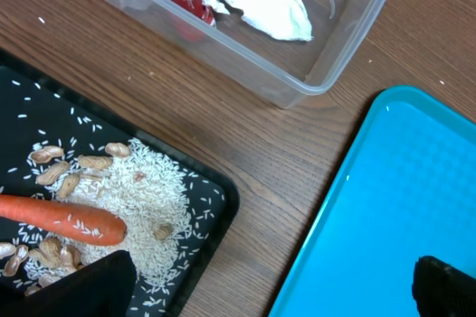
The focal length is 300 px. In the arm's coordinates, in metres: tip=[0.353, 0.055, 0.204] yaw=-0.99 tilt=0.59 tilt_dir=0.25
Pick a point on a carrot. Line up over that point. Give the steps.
Carrot: pixel (45, 215)
Going straight down, the gripper lands at: (230, 215)
Error right in the image: about -0.158 m
Error up in the image: about 0.001 m
Image right, in the arm's axes = (cos(yaw), sin(yaw)) = (cos(-0.99), sin(-0.99)) = (0.549, -0.836)
Image up, in the arm's axes = (-sin(yaw), cos(yaw)) = (0.836, 0.549)
Move = error right * image right + error up * image up = -0.158 * (0.549, -0.836) + 0.001 * (0.836, 0.549) = (-0.086, 0.133) m
Goal = tip + move = (0.353, 0.055) + (-0.086, 0.133) = (0.267, 0.188) m
Length of the move = sqrt((-0.086)^2 + 0.133^2) = 0.158 m
Already lined up (within 0.02 m)? 0.158 >= 0.02, so no
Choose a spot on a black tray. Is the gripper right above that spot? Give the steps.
Black tray: pixel (12, 135)
Going straight down, the gripper lands at: (230, 215)
Error right in the image: about -0.199 m
Error up in the image: about 0.072 m
Image right, in the arm's axes = (cos(yaw), sin(yaw)) = (cos(-0.99), sin(-0.99)) = (0.549, -0.836)
Image up, in the arm's axes = (-sin(yaw), cos(yaw)) = (0.836, 0.549)
Move = error right * image right + error up * image up = -0.199 * (0.549, -0.836) + 0.072 * (0.836, 0.549) = (-0.049, 0.206) m
Goal = tip + move = (0.353, 0.055) + (-0.049, 0.206) = (0.304, 0.261) m
Length of the move = sqrt((-0.049)^2 + 0.206^2) = 0.212 m
Lined up (within 0.02 m)? 0.212 >= 0.02, so no
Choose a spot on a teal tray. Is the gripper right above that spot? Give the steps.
Teal tray: pixel (440, 194)
Going straight down, the gripper lands at: (230, 215)
Error right in the image: about 0.249 m
Error up in the image: about 0.022 m
Image right, in the arm's axes = (cos(yaw), sin(yaw)) = (cos(-0.99), sin(-0.99)) = (0.549, -0.836)
Image up, in the arm's axes = (-sin(yaw), cos(yaw)) = (0.836, 0.549)
Move = error right * image right + error up * image up = 0.249 * (0.549, -0.836) + 0.022 * (0.836, 0.549) = (0.155, -0.196) m
Goal = tip + move = (0.353, 0.055) + (0.155, -0.196) = (0.508, -0.141) m
Length of the move = sqrt(0.155^2 + (-0.196)^2) = 0.250 m
Lined up (within 0.02 m)? 0.250 >= 0.02, so no
